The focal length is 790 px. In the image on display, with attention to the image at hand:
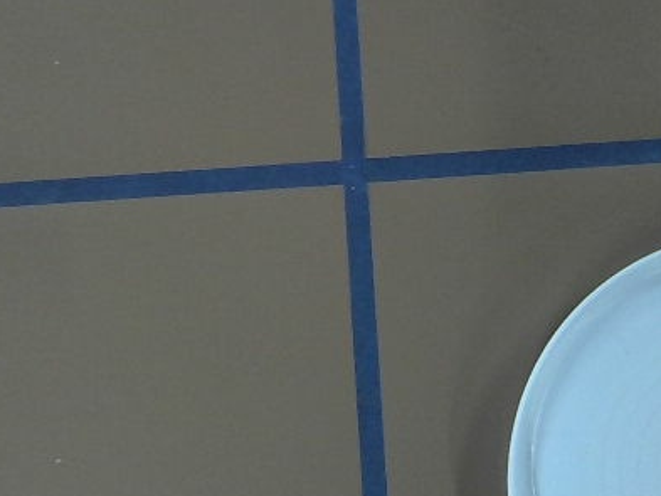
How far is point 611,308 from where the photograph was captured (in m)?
0.317

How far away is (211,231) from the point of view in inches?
12.64

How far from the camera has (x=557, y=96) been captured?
0.325 metres

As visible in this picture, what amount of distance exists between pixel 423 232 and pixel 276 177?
6.4 cm

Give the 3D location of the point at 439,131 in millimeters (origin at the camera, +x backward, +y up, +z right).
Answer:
(-324, 47, 44)

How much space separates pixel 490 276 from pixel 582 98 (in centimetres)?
8.2

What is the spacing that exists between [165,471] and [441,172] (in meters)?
0.164

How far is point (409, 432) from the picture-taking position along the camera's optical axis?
0.320 metres

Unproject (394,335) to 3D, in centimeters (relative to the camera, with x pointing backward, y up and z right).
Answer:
(-32.1, -3.5, 2.6)

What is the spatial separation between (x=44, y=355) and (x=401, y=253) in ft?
0.494

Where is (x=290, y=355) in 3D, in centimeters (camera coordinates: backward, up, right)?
(-32.0, -4.3, -1.6)

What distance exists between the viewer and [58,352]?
318mm

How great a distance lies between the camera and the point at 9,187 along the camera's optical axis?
0.320 m

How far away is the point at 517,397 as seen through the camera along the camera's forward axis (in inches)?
12.63

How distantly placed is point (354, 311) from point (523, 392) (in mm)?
74

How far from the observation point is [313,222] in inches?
12.68

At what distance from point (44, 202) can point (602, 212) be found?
227mm

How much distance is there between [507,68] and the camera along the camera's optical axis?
1.068 ft
